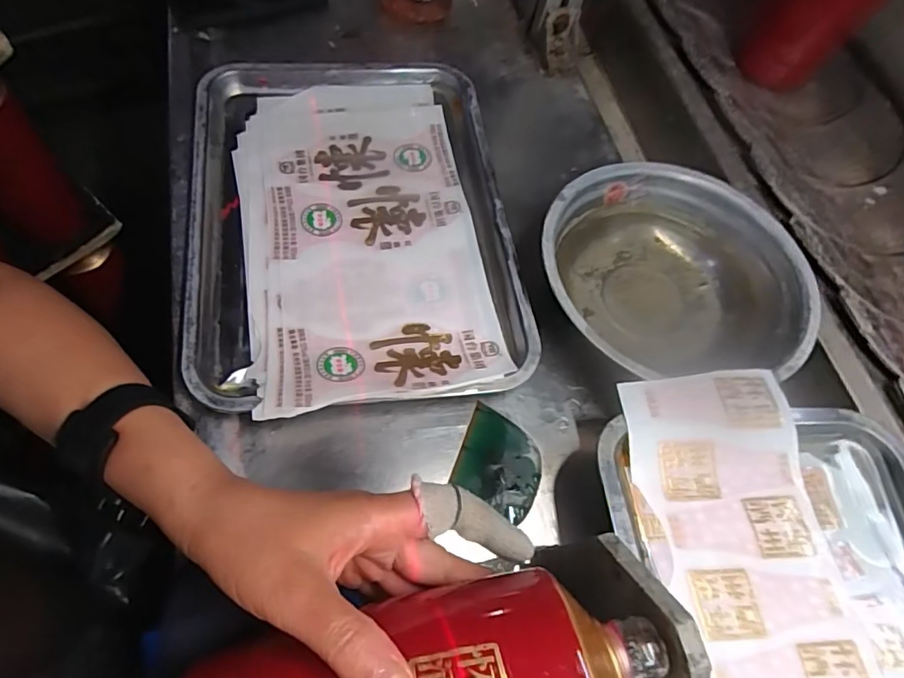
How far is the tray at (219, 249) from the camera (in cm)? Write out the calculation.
Opposite edges: (179, 328), (539, 331)
Actual span ≈ 30.3 cm
Span in pixels = sqrt((539 - 179)^2 + (331 - 328)^2) = 360 px
Focal length ≈ 520 px
Depth = focal length * actual span / span in pixels = 520 * 30.3 / 360 = 43.8 cm
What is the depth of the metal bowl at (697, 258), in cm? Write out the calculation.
Opposite edges: (544, 270), (812, 270)
Actual span ≈ 21.0 cm
Span in pixels = 812 - 544 = 268 px
Depth = focal length * actual span / span in pixels = 520 * 21.0 / 268 = 40.7 cm
